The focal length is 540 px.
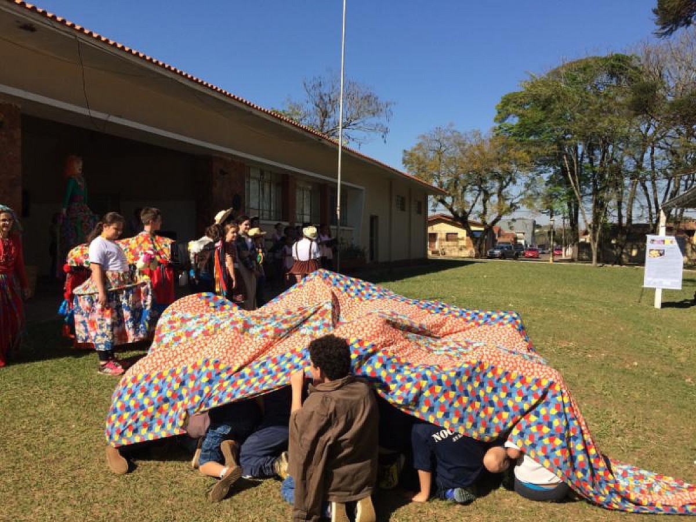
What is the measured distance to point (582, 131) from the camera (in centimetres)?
3038

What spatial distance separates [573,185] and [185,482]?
34.7 meters

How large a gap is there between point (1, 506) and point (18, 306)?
2.98m

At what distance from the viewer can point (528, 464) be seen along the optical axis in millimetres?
2830

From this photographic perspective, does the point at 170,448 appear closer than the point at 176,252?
Yes

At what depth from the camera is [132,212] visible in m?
13.7

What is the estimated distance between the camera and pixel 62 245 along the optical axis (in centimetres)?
884

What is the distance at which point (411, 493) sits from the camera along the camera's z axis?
290 centimetres

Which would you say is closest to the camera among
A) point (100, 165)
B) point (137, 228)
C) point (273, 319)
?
point (273, 319)

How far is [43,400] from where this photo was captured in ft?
13.8

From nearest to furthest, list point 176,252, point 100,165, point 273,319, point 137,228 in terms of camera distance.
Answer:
point 273,319
point 176,252
point 137,228
point 100,165

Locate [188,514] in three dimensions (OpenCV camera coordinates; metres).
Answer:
(-0.79, 1.25, 2.69)

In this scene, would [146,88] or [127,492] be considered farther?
[146,88]

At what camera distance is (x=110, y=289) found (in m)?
4.88

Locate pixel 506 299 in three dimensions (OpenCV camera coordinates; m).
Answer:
(3.26, 0.79, 11.19)

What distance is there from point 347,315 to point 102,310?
8.10 feet

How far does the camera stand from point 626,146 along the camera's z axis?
3103 cm

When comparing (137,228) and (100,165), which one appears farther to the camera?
(100,165)

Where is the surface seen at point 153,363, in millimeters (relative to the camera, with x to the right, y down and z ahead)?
(-1128, 597, 3158)

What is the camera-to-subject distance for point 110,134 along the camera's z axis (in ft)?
34.0

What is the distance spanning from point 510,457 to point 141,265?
3.86 m

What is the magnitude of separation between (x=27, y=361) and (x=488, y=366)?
455cm

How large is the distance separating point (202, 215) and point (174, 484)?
9.99 meters
